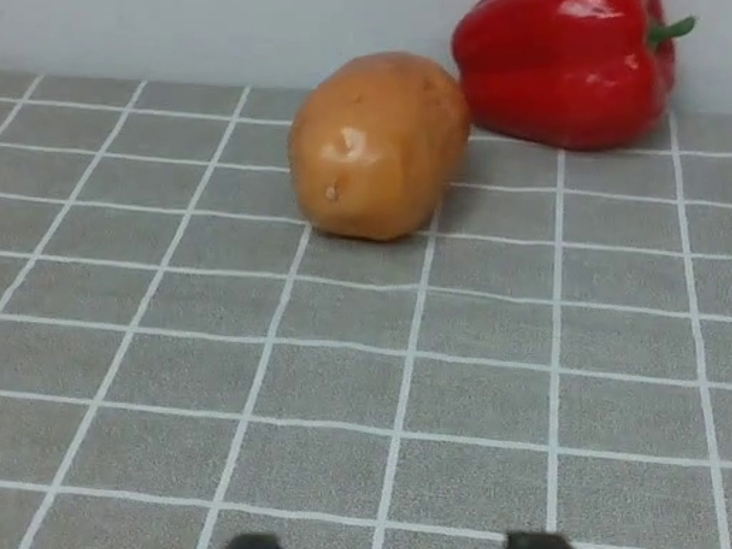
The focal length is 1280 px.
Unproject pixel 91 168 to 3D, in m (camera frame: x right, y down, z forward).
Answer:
(-0.110, -0.043, 0.515)

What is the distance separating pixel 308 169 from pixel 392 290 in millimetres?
52

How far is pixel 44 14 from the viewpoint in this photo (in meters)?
0.583

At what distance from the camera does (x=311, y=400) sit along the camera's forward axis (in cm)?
39.6

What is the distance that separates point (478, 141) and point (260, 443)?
0.209m

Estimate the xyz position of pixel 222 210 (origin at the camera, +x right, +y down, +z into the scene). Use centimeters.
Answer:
(-5.5, -2.4, 49.0)

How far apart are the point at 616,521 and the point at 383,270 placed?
0.460 feet

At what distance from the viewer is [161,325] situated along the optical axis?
0.427 metres

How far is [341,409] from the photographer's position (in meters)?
0.394

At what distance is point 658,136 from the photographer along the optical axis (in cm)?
54.8

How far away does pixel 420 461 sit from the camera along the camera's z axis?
14.75 inches

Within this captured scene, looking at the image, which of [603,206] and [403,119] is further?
[603,206]

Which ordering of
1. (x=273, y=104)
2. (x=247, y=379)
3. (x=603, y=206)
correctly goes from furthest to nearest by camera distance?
(x=273, y=104) → (x=603, y=206) → (x=247, y=379)

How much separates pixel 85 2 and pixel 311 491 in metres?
0.303

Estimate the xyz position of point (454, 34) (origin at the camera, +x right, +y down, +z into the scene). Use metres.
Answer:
(0.037, -0.100, 0.538)

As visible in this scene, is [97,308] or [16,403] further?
[97,308]

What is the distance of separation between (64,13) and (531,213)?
0.780ft

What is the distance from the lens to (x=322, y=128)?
0.450 m

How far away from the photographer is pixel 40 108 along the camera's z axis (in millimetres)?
555

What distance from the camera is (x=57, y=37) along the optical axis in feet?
1.932

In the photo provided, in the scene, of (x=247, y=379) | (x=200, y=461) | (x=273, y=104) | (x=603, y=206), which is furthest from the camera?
(x=273, y=104)

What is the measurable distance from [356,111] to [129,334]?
111 millimetres

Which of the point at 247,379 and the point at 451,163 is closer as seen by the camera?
the point at 247,379
